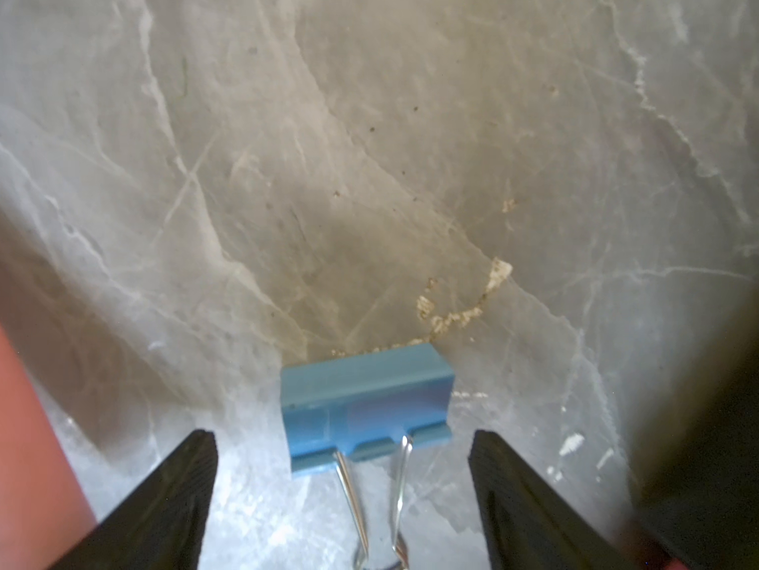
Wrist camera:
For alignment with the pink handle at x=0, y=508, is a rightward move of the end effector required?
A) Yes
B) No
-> B)
